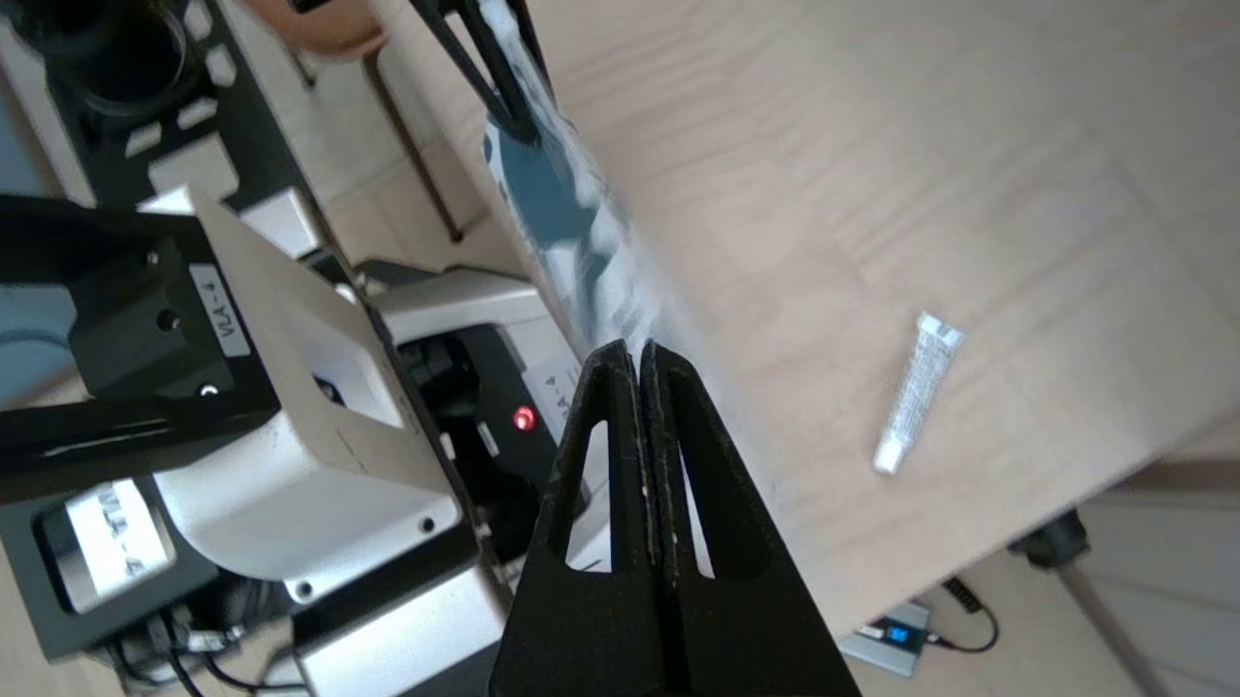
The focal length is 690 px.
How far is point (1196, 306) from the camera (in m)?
0.309
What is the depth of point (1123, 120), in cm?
32.6
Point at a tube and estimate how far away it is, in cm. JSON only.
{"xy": [941, 337], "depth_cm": 31.2}
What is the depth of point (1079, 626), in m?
0.955
